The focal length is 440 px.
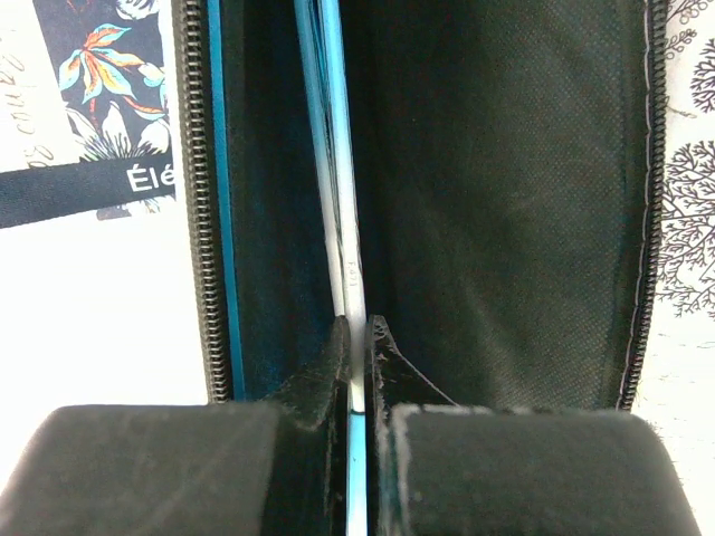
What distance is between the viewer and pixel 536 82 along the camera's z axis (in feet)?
0.474

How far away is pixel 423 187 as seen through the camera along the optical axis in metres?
0.175

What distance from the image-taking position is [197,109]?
10.6 centimetres

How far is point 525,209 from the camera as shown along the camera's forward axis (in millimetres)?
156

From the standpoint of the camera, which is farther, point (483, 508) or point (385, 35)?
point (385, 35)

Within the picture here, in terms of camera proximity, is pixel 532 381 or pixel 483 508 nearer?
pixel 483 508

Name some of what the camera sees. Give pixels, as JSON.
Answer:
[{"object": "thin light-blue racket shaft", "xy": [335, 168]}]

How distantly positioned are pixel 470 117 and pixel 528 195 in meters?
0.035

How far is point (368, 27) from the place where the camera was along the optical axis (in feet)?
0.515

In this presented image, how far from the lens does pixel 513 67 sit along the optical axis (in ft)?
0.479

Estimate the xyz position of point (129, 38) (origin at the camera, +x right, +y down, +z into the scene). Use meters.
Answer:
(-0.158, -0.159, 0.294)

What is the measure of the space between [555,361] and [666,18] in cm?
11.4

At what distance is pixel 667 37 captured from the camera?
0.414 feet

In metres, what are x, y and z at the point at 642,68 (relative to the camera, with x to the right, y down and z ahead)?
(0.084, -0.061, 0.129)

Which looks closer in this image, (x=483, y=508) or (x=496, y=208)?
(x=483, y=508)

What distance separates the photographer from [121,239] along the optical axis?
0.344m

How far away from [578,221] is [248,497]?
14.8cm

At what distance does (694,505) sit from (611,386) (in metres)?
0.049
